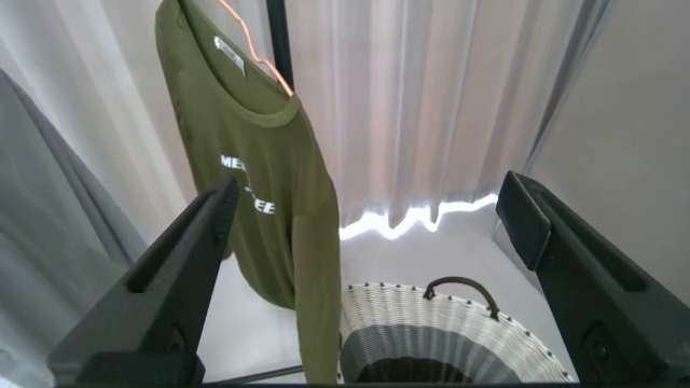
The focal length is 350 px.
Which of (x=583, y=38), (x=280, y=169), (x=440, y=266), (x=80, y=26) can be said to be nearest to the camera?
(x=280, y=169)

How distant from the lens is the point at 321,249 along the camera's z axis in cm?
42.3

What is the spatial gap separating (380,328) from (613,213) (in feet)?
2.591

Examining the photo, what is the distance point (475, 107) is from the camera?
1321mm

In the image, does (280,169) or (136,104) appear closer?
(280,169)

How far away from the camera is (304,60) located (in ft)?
3.560

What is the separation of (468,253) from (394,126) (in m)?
0.605

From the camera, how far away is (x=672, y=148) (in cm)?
87.6

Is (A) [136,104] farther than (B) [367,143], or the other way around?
(B) [367,143]

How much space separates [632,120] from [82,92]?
1.546m

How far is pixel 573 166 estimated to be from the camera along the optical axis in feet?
3.796

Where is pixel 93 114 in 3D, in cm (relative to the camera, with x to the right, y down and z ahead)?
(-74.1, -23.2, 102.9)

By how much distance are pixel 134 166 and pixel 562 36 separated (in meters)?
1.509

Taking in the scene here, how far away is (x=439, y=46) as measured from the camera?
3.739 feet

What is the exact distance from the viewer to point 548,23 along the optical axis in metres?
1.149

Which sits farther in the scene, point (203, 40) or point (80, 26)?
point (80, 26)

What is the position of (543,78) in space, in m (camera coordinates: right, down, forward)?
(0.740, -0.424, 1.282)

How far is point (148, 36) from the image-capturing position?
92.5 cm

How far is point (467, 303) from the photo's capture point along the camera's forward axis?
0.715m

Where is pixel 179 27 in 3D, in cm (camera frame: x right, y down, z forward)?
(-20.0, -20.3, 42.6)

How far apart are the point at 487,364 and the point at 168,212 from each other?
46.03 inches

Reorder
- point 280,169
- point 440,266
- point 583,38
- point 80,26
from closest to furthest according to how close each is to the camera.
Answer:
point 280,169
point 80,26
point 583,38
point 440,266

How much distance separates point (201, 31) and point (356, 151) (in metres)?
0.975
